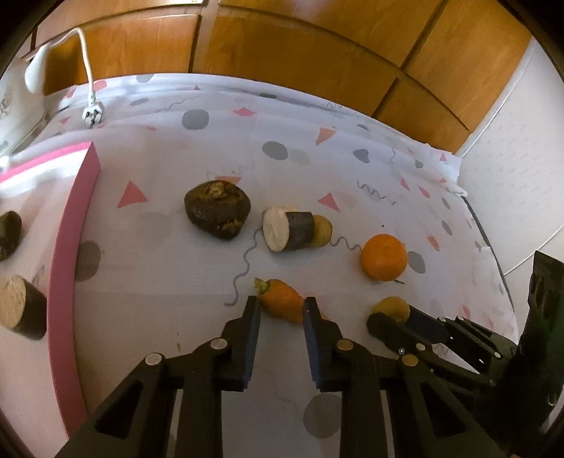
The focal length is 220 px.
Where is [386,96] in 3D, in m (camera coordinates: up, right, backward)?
(0.321, 0.228, -0.341)

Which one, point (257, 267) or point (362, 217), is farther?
point (362, 217)

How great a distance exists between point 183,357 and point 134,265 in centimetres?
7.5

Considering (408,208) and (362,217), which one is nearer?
(362,217)

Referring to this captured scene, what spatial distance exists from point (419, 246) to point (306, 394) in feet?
0.709

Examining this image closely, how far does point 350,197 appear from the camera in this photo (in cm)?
23.0

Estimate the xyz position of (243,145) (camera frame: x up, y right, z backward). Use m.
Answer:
(0.108, -0.040, -0.215)

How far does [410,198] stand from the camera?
0.935 feet

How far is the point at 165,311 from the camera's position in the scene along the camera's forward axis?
10.8cm

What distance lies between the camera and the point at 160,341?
98 mm

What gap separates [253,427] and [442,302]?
22.7 cm

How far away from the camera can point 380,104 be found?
1.181 feet

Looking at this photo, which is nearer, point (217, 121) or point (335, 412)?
point (335, 412)

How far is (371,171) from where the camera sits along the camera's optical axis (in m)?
0.278

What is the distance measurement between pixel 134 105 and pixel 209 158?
0.182m

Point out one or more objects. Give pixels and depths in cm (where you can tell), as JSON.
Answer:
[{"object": "pink tray", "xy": [74, 226]}, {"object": "carrot", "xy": [280, 299], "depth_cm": 12.4}]

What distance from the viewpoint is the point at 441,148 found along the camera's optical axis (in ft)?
1.531

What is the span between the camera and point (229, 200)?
0.461 feet
